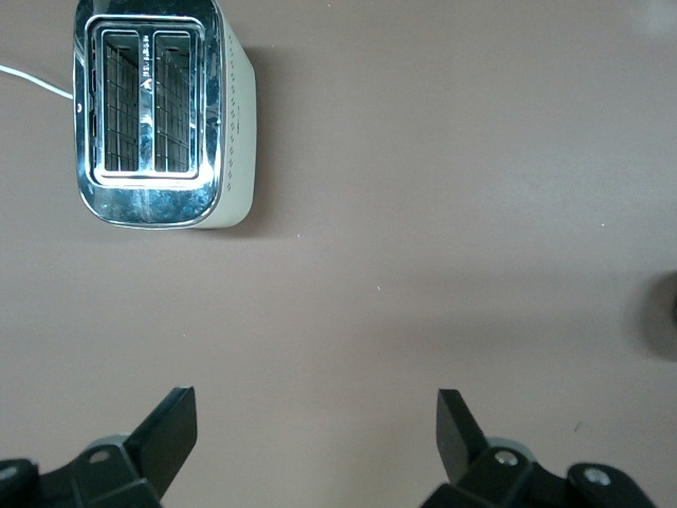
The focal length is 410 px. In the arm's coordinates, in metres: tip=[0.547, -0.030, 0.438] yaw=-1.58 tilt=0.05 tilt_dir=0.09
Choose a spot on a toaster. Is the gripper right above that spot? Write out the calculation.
Toaster: pixel (165, 89)
Going straight down, the gripper lands at: (337, 291)
Gap right in the image ≈ -0.177 m
Gap up in the image ≈ 0.238 m
Image right, in the arm's axes = (cos(yaw), sin(yaw)) = (cos(-1.58), sin(-1.58)) = (-0.009, -1.000)
Image up, in the arm's axes = (-sin(yaw), cos(yaw)) = (1.000, -0.009)
Move = gap right · image right + gap up · image up = -0.177 · (-0.009, -1.000) + 0.238 · (1.000, -0.009) = (0.240, 0.175) m
Target = tip + move = (0.547, -0.030) + (0.240, 0.175) = (0.787, 0.145) m
Distance to move = √(0.240² + 0.175²) = 0.297 m
Lined up (within 0.02 m)? 0.297 ≥ 0.02, so no
